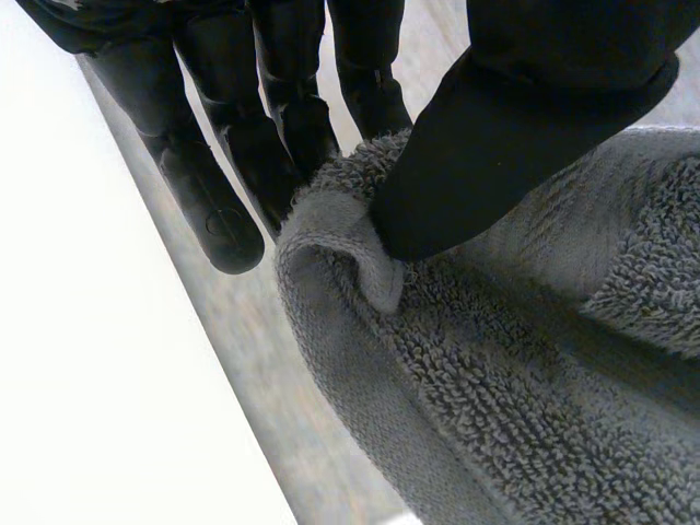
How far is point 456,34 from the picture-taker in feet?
2.208

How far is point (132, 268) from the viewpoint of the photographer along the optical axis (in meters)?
0.588

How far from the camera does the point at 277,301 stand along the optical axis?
0.691 meters

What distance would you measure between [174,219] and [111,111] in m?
0.218

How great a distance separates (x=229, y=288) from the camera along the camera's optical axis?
2.291 feet

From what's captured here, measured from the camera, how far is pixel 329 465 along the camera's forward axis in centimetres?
67.8

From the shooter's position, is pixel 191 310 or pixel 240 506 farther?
pixel 191 310

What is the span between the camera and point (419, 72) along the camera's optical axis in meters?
0.675

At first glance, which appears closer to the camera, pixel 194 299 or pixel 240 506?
pixel 240 506

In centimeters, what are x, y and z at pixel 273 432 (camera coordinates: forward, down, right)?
(68.7, 26.7, -12.4)

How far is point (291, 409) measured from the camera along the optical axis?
685mm

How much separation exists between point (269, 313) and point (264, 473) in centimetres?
24.3

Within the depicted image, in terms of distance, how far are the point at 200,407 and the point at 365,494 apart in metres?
0.297

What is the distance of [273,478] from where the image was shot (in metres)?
0.668

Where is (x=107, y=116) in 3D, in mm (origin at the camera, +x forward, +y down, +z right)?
(718, -253, -410)

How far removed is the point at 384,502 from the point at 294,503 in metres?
0.143

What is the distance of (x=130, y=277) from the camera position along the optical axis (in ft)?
1.878

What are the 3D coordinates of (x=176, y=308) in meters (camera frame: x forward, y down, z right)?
(0.645, 0.065, -0.263)

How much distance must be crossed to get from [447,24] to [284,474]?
761 millimetres

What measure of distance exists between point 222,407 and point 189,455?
4.90 inches
